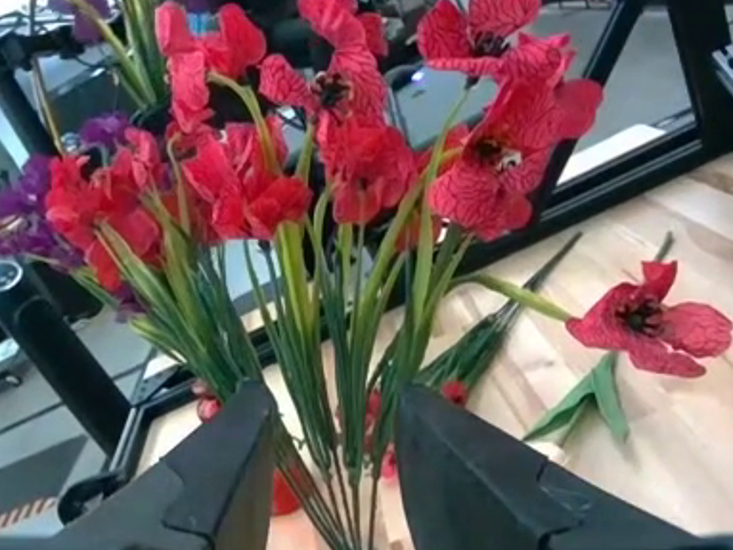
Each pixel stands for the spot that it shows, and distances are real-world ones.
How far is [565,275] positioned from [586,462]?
0.799ft

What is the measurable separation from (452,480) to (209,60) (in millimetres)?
143

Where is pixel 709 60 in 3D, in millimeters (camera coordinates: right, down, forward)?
(333, -210, 668)

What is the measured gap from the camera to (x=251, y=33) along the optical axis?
19.9cm

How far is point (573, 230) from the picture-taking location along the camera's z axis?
70.6cm

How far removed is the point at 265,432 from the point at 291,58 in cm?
32.0

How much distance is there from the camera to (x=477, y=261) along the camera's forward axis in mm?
724

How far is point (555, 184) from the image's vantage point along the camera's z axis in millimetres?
707

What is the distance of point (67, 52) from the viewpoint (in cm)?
105.6

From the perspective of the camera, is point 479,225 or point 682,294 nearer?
point 479,225

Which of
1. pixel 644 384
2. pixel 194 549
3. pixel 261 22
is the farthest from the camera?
pixel 644 384

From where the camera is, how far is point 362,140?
0.172 meters

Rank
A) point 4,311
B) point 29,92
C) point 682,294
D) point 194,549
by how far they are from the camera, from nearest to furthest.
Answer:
point 194,549
point 682,294
point 29,92
point 4,311

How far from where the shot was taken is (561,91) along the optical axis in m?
0.173

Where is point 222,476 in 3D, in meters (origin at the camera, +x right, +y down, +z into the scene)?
(-0.016, 0.023, 0.068)

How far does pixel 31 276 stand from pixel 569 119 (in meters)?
1.562

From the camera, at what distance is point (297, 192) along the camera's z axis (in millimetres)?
172

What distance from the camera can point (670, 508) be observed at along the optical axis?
382mm

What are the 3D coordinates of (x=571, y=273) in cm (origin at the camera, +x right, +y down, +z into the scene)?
(19.6, -0.1, 63.9)

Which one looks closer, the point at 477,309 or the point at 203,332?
the point at 203,332

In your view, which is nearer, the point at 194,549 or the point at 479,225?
the point at 194,549

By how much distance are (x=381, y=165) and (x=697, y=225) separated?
0.535 metres

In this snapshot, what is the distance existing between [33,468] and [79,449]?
26.2 cm
